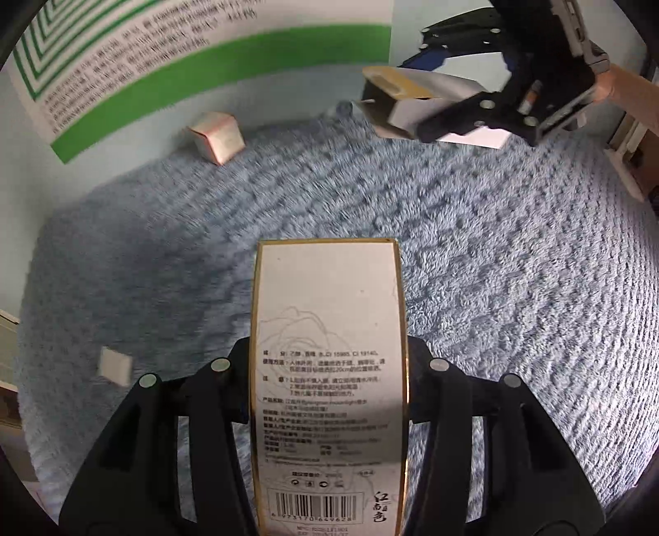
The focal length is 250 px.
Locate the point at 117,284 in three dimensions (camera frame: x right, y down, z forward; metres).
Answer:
(-0.203, 0.024, 0.176)

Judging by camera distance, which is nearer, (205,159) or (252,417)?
(252,417)

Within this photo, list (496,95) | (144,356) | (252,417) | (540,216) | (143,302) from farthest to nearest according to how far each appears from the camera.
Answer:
(540,216), (143,302), (144,356), (496,95), (252,417)

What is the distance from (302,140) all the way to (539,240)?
256 mm

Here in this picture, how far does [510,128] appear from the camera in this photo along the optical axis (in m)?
0.097

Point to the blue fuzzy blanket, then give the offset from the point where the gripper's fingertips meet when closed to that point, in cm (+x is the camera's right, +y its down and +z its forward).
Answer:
[515,289], offset (14.6, -1.1, 3.0)

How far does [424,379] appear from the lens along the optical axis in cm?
6.4

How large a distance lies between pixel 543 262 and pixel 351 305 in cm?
21.2

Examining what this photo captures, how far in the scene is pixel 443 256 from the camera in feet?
0.577

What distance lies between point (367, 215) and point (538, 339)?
174 mm

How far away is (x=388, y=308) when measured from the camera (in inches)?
2.55

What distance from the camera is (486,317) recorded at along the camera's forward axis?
0.503 feet

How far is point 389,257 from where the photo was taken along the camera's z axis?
0.070 m

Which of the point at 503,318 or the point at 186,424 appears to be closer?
the point at 186,424

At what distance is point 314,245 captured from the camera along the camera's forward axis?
0.235 feet

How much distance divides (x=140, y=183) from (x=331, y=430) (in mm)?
325

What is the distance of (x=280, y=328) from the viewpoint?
6.3 centimetres

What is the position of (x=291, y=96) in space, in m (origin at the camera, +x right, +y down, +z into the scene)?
(-0.043, -0.177, 0.233)
